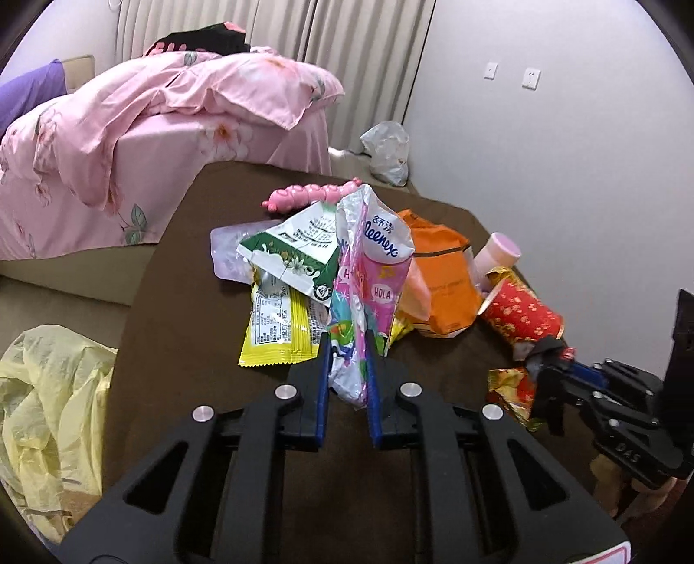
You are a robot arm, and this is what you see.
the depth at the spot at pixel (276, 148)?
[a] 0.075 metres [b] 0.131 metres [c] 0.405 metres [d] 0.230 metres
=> c
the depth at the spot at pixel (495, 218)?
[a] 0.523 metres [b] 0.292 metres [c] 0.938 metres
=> c
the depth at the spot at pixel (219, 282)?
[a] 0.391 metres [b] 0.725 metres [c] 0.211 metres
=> c
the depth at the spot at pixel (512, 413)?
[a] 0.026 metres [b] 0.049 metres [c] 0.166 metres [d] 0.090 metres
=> c
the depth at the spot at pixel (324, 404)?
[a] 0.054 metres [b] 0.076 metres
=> b
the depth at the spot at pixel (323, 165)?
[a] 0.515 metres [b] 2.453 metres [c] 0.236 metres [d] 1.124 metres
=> a
